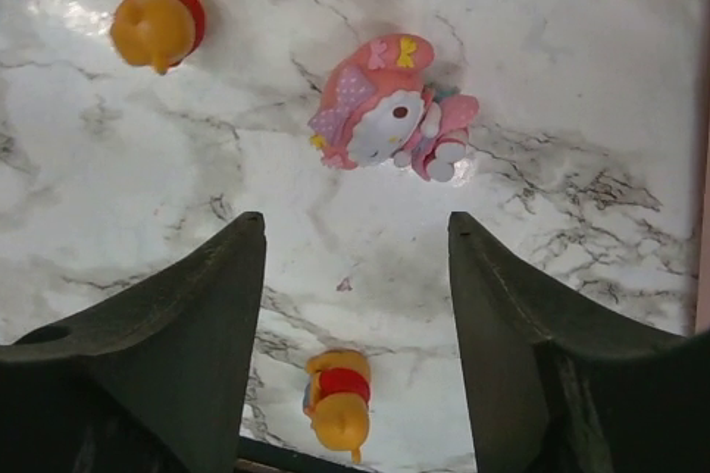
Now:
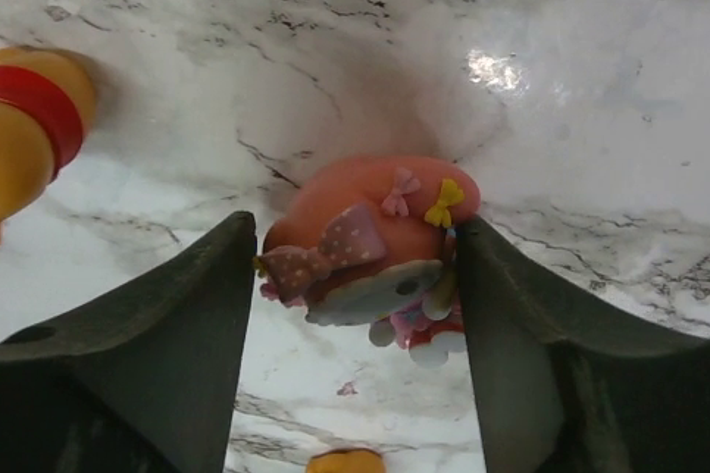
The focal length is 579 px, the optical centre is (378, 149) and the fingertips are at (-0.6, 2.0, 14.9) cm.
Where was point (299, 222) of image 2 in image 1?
[327, 95]
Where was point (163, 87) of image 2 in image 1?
[249, 19]
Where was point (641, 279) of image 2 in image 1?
[559, 189]
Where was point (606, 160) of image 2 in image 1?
[528, 89]
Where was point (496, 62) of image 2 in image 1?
[457, 13]
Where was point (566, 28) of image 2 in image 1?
out of view
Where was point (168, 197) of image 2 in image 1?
[237, 101]
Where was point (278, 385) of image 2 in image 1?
[292, 278]
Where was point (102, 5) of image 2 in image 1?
out of view
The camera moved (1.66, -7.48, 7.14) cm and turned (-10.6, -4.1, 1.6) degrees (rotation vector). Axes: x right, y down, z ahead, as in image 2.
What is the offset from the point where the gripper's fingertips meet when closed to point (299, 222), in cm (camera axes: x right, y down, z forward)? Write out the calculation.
Match in image 1: (327, 95)
Lens distortion: small
Without the rotation = (327, 95) rotated by (10.6, 4.1, -1.6) degrees = (365, -15)
Parallax in y = -15 - 222 = -237 px
Pixels from centre = -15 - 149 = -164 px
Depth = (focal length × move down - pixels from centre × move ahead) / parallax = (579 × (-7.48) - (-164) × 7.14) / (-237) = (-4330.92 - (-1170.96)) / (-237) = -3159.96 / (-237) = 13.3 cm
Right of the camera = (x - centre x) × depth / focal length = (299 - 378) × 13.3 / 579 = -1.8 cm
Down from the camera = (y - centre y) × depth / focal length = (222 - 149) × 13.3 / 579 = 1.7 cm
From the fingertips = (right, down, depth) - fingertips = (-1.8, 1.7, 13.3) - (-0.6, 2.0, 14.9) = (-1.2, -0.3, -1.6) cm
Would the fingertips close on that exact spot? maybe
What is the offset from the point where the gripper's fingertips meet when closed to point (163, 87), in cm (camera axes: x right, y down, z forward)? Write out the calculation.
Match in image 1: (249, 19)
Lens distortion: small
Without the rotation = (249, 19) rotated by (10.6, 4.1, -1.6) degrees = (280, -94)
Parallax in y = -94 - 87 = -181 px
Pixels from centre = -94 - 149 = -243 px
Depth = (focal length × move down - pixels from centre × move ahead) / parallax = (579 × (-7.48) - (-243) × 7.14) / (-181) = (-4330.92 - (-1735.02)) / (-181) = -2595.9 / (-181) = 14.3 cm
Right of the camera = (x - centre x) × depth / focal length = (163 - 378) × 14.3 / 579 = -5.3 cm
Down from the camera = (y - centre y) × depth / focal length = (87 - 149) × 14.3 / 579 = -1.5 cm
From the fingertips = (right, down, depth) - fingertips = (-5.3, -1.5, 14.3) - (-0.6, 2.0, 14.9) = (-4.7, -3.5, -0.6) cm
Would the fingertips close on that exact spot? no
